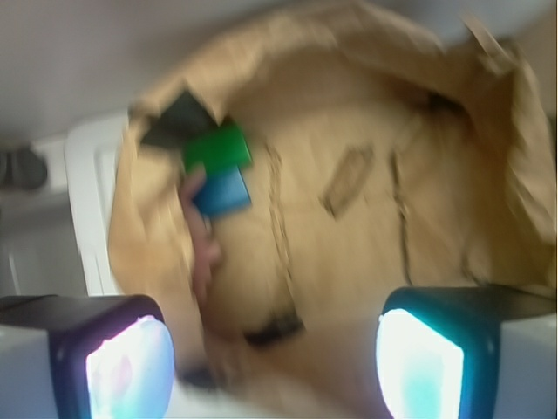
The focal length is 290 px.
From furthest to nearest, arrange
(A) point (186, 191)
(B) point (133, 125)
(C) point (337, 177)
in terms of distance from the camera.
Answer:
(C) point (337, 177) > (A) point (186, 191) > (B) point (133, 125)

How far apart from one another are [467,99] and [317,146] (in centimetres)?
11.2

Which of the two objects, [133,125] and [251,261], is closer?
[133,125]

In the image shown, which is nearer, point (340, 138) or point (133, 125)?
point (133, 125)

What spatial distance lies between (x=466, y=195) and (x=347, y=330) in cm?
15.5

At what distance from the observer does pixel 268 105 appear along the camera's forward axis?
23.2 cm

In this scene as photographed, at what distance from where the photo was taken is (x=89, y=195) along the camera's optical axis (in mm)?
235

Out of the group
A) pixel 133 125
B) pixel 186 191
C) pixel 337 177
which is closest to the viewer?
pixel 133 125

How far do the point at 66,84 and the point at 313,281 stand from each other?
234mm

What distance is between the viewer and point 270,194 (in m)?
0.241

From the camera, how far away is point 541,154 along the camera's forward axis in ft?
0.468

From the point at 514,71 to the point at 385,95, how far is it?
108mm

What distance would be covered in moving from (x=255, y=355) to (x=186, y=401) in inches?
2.83

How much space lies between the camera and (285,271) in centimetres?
24.1

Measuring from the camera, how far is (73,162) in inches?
9.26

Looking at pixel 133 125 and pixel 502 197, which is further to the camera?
pixel 502 197

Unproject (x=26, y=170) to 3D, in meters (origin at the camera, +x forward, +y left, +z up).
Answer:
(0.226, 0.200, 0.036)

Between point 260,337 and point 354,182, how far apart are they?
5.97 inches

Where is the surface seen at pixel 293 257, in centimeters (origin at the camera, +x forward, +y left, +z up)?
(24.2, -2.4, -3.7)

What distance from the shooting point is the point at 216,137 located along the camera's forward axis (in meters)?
0.222

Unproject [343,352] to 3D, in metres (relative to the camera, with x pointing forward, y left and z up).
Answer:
(0.241, -0.066, -0.118)

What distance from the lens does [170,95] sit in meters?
0.132

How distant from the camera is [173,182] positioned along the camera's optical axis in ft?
0.457
